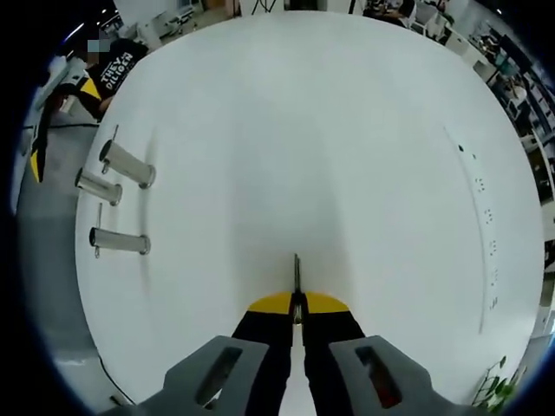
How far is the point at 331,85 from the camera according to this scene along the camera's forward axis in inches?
6.63

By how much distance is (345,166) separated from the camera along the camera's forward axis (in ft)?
0.475

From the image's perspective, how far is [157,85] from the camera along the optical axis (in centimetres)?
18.8

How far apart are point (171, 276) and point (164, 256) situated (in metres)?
0.019

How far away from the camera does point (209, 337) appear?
115 millimetres

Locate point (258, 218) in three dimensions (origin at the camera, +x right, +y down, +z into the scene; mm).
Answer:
(-23, 5, 136)

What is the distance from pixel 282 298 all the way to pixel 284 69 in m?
0.239

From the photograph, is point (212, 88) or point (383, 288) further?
point (212, 88)

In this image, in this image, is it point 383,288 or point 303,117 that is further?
point 303,117

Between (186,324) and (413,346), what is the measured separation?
0.206 m

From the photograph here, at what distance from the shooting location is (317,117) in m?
0.157

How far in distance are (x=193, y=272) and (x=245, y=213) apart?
0.065 m

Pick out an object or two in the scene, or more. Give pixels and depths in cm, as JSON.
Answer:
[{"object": "loose cotter pin", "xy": [295, 271], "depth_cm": 12.6}]

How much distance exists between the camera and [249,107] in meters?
0.162

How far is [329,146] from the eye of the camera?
149 mm

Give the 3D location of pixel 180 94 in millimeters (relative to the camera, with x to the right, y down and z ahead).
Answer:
(-144, -156, 175)

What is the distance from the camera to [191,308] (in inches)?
4.74

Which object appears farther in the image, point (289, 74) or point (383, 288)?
point (289, 74)
